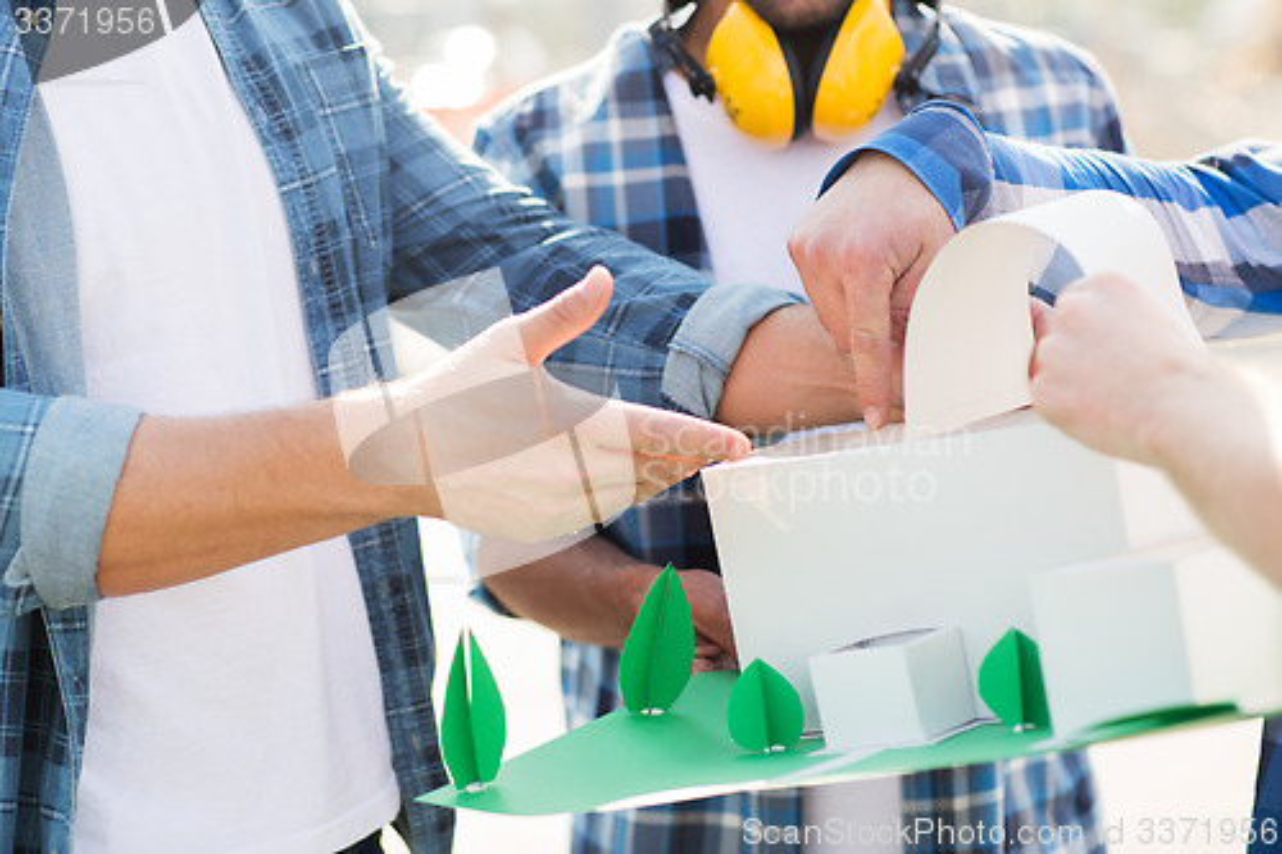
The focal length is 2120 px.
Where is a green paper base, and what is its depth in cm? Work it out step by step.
Pixel: (719, 765)
Endpoints: (426, 796), (1242, 719)
Span in the image = √((1242 - 426)² + (796 - 719)²) = 820 px
True span ≈ 47.9 cm
Distance from the camera = focal length · true span / span in the image = 2120 · 47.9 / 820 = 123.8 cm
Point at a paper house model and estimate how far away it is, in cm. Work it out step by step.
Pixel: (944, 470)
Endpoints: (749, 660), (1160, 234)
Span in the image = √((1160 - 749)² + (660 - 234)²) = 592 px
True span ≈ 35.0 cm
Distance from the camera = focal length · true span / span in the image = 2120 · 35.0 / 592 = 125.3 cm
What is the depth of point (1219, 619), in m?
1.09
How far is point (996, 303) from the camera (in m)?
1.26
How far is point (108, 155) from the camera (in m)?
1.43
